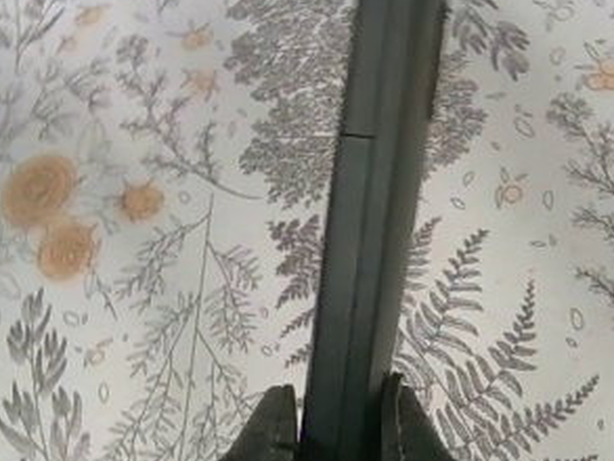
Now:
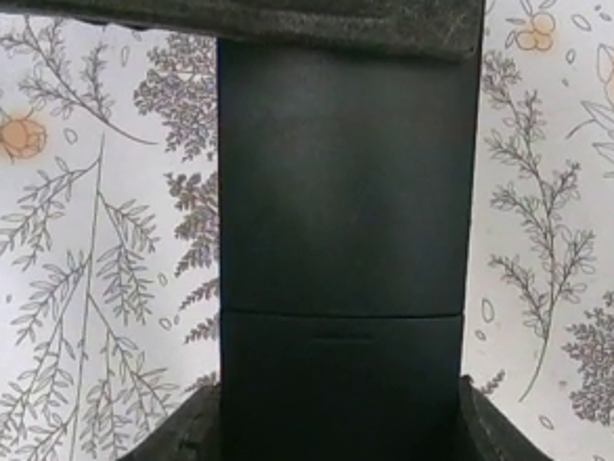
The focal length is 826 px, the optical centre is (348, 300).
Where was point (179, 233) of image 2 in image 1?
[279, 271]
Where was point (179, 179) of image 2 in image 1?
[279, 225]
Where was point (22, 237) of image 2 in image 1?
[138, 285]
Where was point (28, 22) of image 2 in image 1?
[151, 110]
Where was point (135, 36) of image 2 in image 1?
[241, 113]
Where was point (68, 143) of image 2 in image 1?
[181, 203]
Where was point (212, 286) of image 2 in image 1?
[310, 314]
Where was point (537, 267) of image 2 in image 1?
out of view
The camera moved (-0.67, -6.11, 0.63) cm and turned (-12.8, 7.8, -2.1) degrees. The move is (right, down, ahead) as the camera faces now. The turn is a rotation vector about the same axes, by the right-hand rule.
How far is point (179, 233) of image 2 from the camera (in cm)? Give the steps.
Same point in image 1: (279, 271)
Lens distortion: small
Corrected for the turn = (279, 271) rotated by (12.8, -7.8, 2.1) degrees = (164, 74)
Shift in y = 74 - 233 = -159 px
Pixels from centre = 74 - 300 = -226 px
Depth = (focal length · move down - pixels from centre · move ahead) / shift = (826 · (-6.11) - (-226) · 0.63) / (-159) = (-5046.86 - (-142.38)) / (-159) = -4904.48 / (-159) = 30.8 cm
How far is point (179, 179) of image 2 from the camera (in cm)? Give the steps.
Same point in image 1: (279, 225)
Lens distortion: small
Corrected for the turn = (279, 225) rotated by (12.8, -7.8, 2.1) degrees = (164, 23)
Shift in y = 23 - 179 = -156 px
Pixels from centre = 23 - 300 = -277 px
Depth = (focal length · move down - pixels from centre · move ahead) / shift = (826 · (-6.11) - (-277) · 0.63) / (-156) = (-5046.86 - (-174.51)) / (-156) = -4872.35 / (-156) = 31.2 cm
